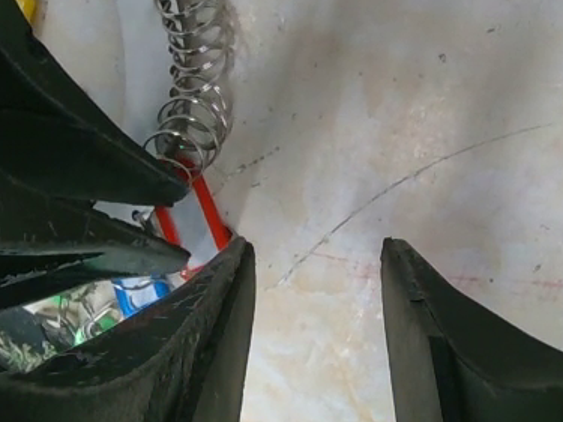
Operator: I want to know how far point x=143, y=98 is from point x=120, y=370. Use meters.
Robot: 0.169 m.
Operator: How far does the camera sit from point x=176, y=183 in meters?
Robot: 0.203 m.
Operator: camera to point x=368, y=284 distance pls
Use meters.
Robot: 0.200 m.
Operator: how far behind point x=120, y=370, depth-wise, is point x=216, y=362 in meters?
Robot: 0.022 m.
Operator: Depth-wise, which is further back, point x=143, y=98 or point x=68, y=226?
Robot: Point x=143, y=98.
